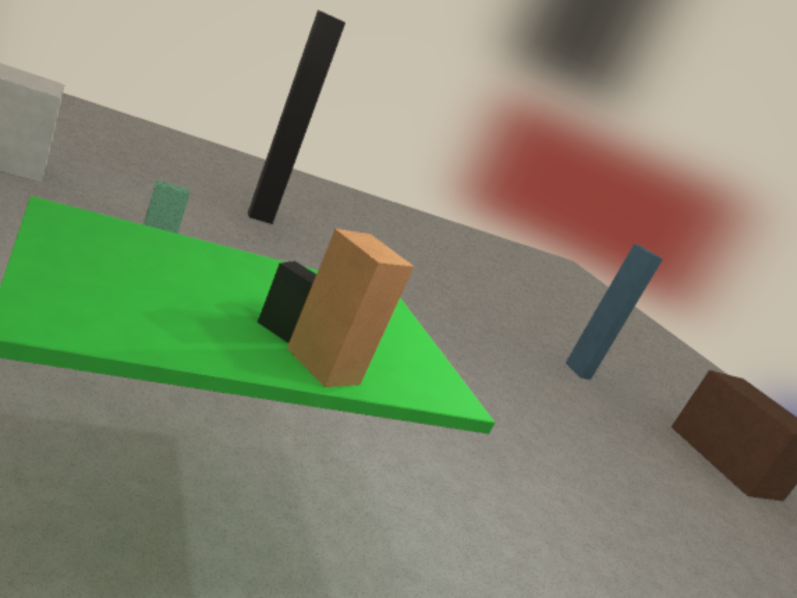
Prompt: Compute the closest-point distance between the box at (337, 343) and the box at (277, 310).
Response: about 17 mm

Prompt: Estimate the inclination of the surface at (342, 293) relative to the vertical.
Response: about 0°

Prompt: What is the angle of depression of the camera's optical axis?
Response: about 18°

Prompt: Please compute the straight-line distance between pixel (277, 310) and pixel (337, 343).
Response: about 173 mm

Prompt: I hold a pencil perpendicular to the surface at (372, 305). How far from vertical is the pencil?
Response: about 90°

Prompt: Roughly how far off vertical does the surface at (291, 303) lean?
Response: about 0°

